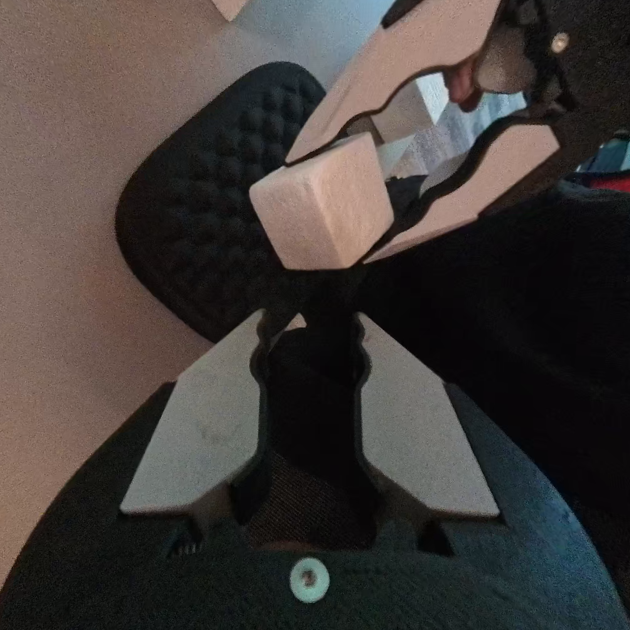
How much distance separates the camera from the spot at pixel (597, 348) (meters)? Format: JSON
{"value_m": 0.181}
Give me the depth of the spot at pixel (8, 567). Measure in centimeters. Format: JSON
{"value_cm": 15.3}
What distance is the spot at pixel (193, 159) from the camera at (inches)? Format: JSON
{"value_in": 7.4}
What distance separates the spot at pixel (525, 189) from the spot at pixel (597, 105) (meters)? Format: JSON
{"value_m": 0.036}
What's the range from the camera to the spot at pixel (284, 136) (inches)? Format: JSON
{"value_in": 8.8}
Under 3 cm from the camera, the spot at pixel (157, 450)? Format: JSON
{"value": false}
